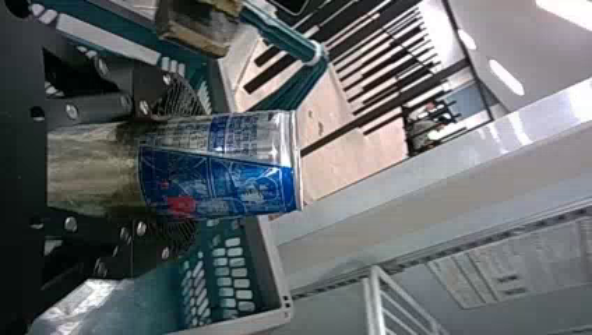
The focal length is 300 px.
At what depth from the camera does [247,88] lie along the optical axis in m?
1.36

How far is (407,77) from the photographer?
298.7 cm

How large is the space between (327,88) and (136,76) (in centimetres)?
259.3

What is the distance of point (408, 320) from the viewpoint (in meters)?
0.33

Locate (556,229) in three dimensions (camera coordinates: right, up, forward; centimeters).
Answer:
(22.5, -5.6, 26.5)

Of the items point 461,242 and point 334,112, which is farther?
point 334,112

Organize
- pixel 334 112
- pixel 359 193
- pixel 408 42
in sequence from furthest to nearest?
1. pixel 408 42
2. pixel 334 112
3. pixel 359 193

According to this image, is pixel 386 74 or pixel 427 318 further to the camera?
pixel 386 74

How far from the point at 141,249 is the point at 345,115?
9.027 ft

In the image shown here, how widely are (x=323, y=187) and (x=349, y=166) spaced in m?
0.57

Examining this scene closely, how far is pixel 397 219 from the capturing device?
0.27 m

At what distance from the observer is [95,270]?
0.361ft

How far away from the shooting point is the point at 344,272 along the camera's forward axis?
329mm

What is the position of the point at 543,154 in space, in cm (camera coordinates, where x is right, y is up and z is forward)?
(17.3, 0.8, 21.4)

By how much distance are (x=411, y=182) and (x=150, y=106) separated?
200mm

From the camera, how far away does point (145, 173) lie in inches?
5.37

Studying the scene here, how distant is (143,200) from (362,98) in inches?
126.28

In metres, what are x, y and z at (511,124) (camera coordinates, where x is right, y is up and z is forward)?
(0.156, 0.031, 0.223)

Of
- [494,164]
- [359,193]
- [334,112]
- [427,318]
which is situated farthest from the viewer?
[334,112]

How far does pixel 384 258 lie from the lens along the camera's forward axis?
30.8 cm

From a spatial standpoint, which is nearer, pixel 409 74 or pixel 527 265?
pixel 527 265

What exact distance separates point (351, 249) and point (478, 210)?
11.9cm

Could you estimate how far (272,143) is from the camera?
0.467ft
